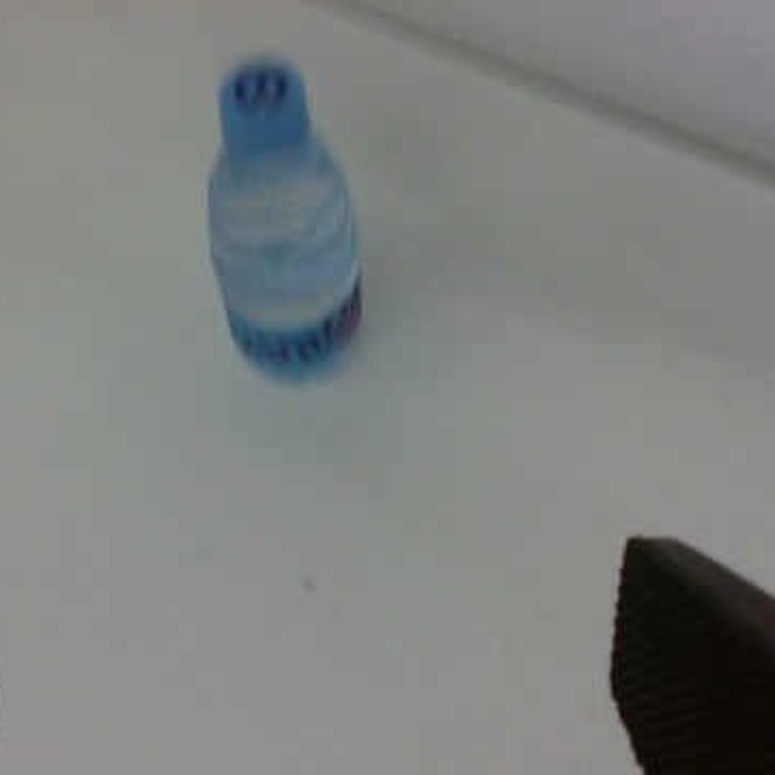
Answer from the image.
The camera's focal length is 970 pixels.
What's the depth to the bottle at (283, 227) (mm)? Leave out the unit.
Answer:
391
Can you estimate how wide the bottle at (283, 227) actually is (mm)? Leave out the unit.
Answer:
62
